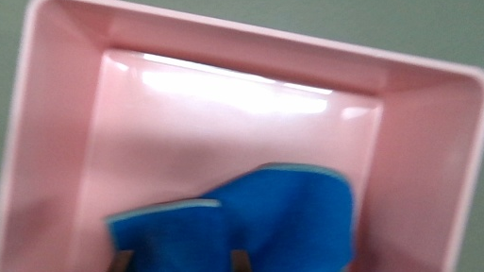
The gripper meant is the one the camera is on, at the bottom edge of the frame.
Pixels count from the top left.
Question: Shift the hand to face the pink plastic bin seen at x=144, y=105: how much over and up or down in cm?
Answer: left: 3.7cm, up: 6.8cm

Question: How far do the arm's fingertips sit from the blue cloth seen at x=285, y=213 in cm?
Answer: 11.7cm

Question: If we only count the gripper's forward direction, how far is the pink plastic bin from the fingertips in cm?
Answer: 13.2cm

